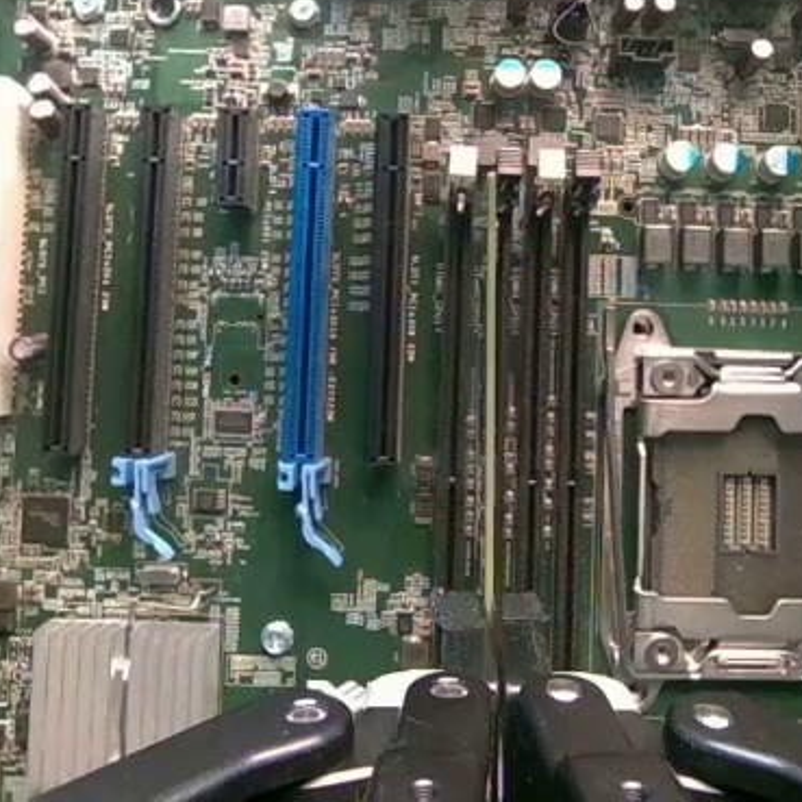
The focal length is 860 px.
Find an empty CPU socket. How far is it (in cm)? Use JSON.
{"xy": [742, 500], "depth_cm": 22.3}
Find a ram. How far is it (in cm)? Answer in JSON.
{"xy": [494, 392], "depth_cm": 22.3}
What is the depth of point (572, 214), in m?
0.23
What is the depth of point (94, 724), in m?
0.21
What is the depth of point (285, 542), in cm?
22.2
